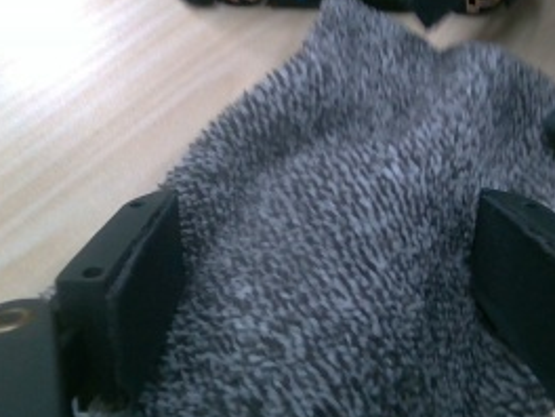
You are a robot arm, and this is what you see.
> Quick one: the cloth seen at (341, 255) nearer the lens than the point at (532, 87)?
Yes
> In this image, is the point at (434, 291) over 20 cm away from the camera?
No
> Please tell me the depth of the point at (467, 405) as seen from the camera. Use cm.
8.4 cm
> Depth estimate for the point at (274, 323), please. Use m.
0.082 m
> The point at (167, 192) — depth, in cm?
9.0 cm
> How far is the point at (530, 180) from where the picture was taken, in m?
0.100 m
